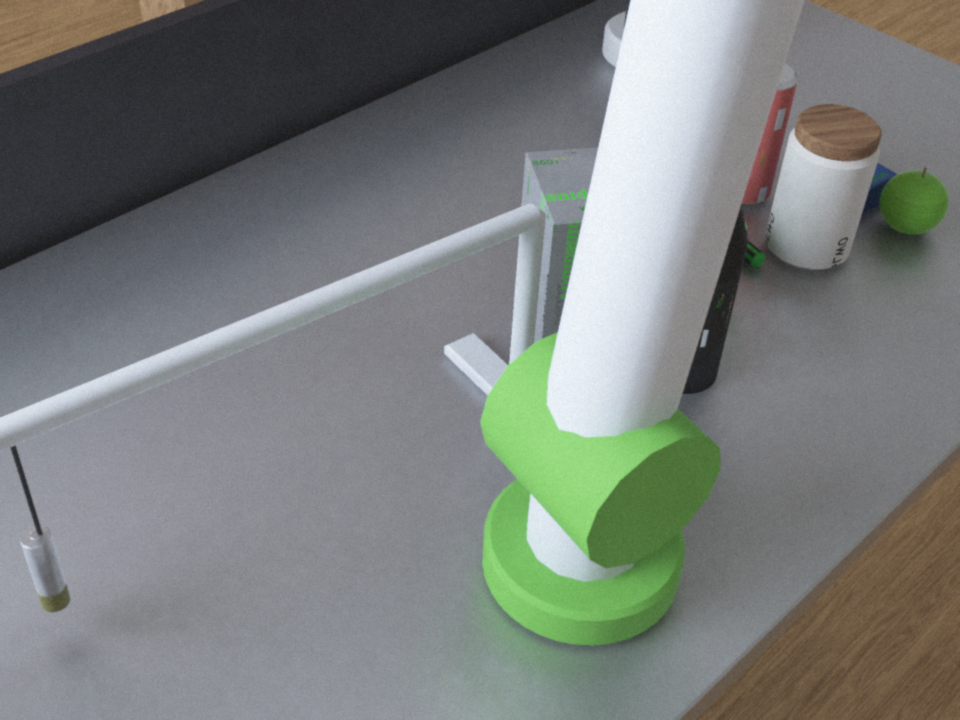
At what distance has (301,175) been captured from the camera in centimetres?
121.4

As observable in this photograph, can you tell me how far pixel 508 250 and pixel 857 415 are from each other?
344 millimetres

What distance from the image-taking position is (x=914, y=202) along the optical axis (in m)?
1.144

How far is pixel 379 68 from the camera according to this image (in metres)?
1.302

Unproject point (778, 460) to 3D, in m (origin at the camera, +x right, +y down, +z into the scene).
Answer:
(0.231, 0.078, 0.957)

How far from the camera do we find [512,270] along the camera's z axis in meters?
1.117

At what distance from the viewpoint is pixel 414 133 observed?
1.278 m

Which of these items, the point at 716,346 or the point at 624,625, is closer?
the point at 624,625

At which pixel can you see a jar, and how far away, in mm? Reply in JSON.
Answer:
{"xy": [823, 186], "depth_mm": 1069}

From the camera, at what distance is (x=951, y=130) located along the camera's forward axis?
4.352 feet

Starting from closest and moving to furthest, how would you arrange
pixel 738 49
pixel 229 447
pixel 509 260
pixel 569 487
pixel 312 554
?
pixel 738 49 < pixel 569 487 < pixel 312 554 < pixel 229 447 < pixel 509 260

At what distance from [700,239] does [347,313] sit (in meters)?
0.476

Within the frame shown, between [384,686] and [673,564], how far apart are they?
20.8 cm

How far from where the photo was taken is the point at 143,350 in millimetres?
1019

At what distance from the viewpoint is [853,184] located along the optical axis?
1068 millimetres

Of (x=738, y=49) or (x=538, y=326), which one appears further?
(x=538, y=326)

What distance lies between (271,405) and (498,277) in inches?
9.81

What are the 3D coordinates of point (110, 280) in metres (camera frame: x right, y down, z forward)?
(-0.323, -0.070, 1.084)
